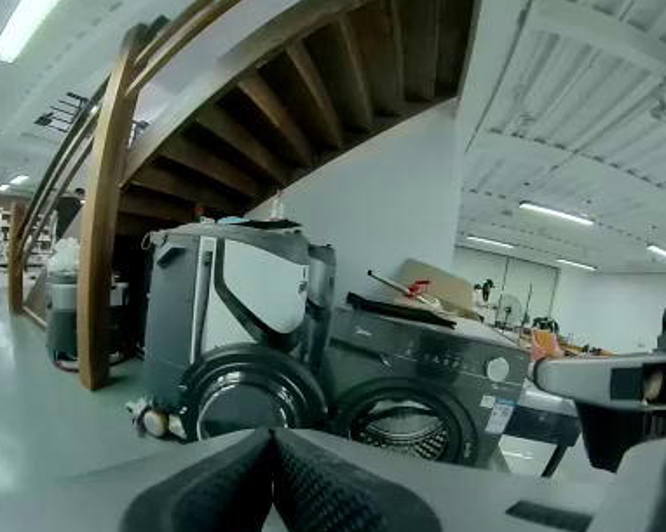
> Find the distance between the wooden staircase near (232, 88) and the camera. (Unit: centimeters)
In camera coordinates, the wooden staircase near (232, 88) has a depth of 118.5 cm.
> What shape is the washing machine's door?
The washing machine's door is round.
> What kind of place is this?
An indoor workshop or lab
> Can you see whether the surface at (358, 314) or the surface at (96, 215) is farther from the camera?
Measured from the camera, the farther of the surface at (358, 314) and the surface at (96, 215) is the surface at (96, 215).
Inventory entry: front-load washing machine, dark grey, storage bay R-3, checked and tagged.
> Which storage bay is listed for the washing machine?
Bay R-3
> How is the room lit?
It is lit by long, bright ceiling lights.
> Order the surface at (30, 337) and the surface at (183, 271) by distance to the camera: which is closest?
For the surface at (30, 337) versus the surface at (183, 271), closer to the camera is the surface at (183, 271).
